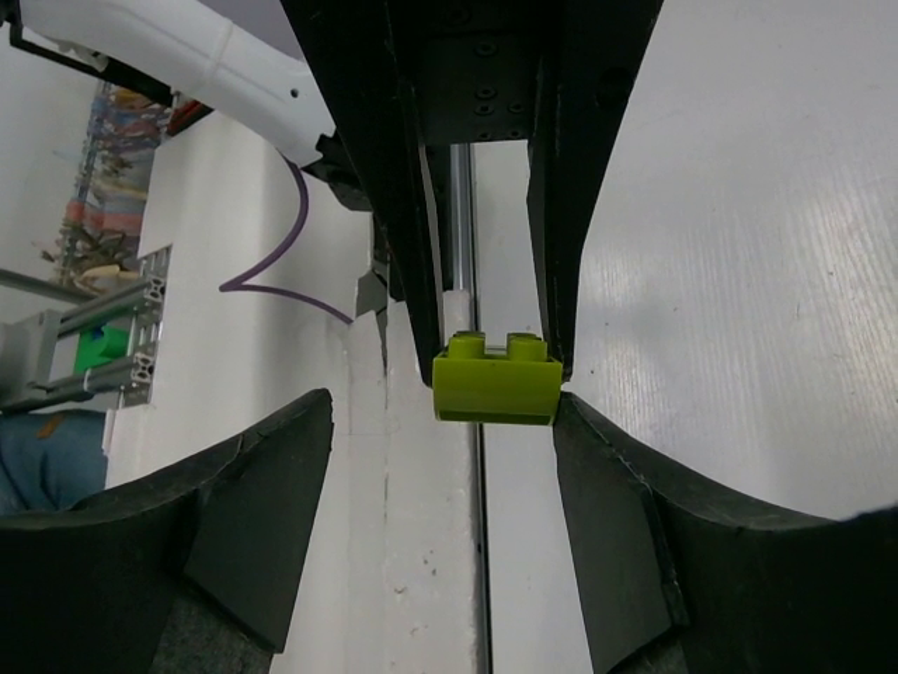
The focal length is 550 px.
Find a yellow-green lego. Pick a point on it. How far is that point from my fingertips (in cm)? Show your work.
Where the fingertips would meet: at (440, 403), depth: about 14.9 cm
Yellow-green lego: at (510, 385), depth: about 13.7 cm
Ahead = object depth - fingertip depth = 13.7 - 14.9 = -1.2 cm
Right of the fingertips: about 1.8 cm
Down from the fingertips: about -0.6 cm
Distance = sqrt(ahead^2 + right^2 + down^2) = sqrt((-1.2)^2 + 1.8^2 + (-0.6)^2) = 2.2 cm
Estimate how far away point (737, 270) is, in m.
0.387
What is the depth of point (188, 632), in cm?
7.4
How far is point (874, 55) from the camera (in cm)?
37.4
